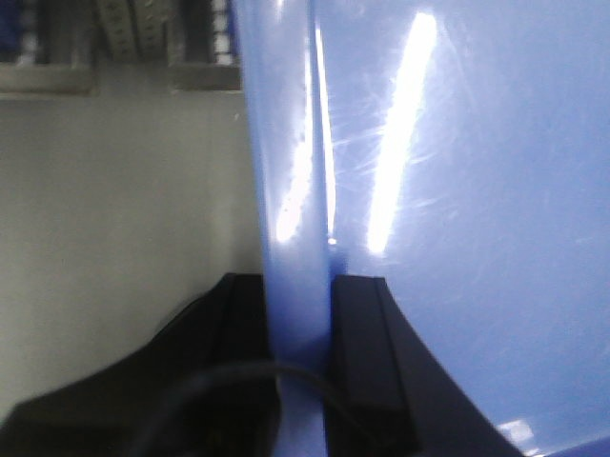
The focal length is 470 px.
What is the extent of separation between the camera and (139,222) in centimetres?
103.4

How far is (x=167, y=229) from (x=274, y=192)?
0.999 metres

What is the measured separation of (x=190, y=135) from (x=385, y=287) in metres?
0.967

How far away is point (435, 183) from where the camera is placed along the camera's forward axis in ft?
0.453

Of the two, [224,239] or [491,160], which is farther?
[224,239]

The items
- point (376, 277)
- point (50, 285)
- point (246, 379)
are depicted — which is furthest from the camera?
point (50, 285)

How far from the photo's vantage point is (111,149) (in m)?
1.001

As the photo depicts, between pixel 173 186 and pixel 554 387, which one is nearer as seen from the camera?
pixel 554 387

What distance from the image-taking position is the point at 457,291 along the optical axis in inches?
5.85

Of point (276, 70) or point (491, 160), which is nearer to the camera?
point (276, 70)

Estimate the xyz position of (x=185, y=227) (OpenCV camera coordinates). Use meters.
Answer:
(-0.246, 0.044, 1.067)

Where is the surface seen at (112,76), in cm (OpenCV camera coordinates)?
(-38.8, -28.1, 101.4)

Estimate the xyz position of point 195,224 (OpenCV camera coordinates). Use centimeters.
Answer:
(-22.4, 3.8, 107.3)

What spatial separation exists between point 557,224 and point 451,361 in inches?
2.20

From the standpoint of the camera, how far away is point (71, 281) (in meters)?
1.013

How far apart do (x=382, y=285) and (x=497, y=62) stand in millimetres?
74

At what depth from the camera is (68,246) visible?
39.79 inches

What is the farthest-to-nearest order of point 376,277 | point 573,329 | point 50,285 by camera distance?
1. point 50,285
2. point 573,329
3. point 376,277

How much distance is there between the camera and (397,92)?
0.130 meters

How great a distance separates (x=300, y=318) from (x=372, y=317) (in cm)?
1.4

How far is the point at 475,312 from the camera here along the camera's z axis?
0.152 meters

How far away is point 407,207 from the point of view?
13.8 cm

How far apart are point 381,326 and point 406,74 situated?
0.073 metres
